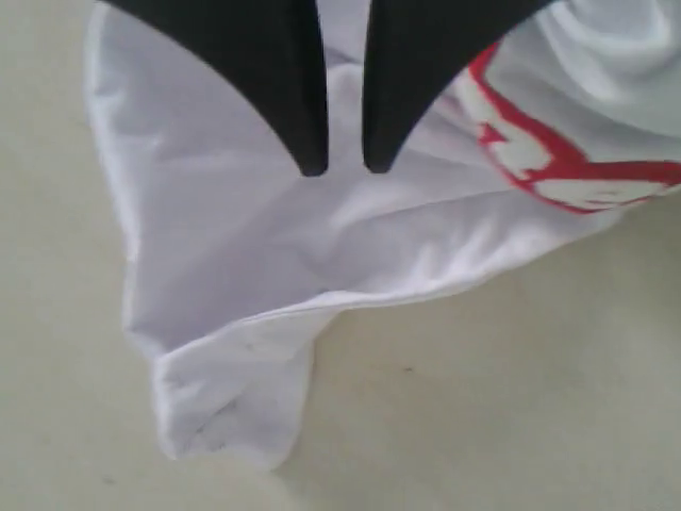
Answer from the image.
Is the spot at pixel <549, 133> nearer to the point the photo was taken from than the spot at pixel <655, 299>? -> Yes.
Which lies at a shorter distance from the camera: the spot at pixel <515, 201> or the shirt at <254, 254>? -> The spot at pixel <515, 201>.
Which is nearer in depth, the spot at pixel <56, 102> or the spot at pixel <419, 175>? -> The spot at pixel <419, 175>.
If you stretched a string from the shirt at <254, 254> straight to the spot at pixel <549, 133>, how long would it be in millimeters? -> Around 161 mm.
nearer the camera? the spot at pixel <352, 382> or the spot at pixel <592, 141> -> The spot at pixel <592, 141>.
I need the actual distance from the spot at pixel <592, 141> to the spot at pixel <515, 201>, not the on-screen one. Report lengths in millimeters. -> Around 61 mm.
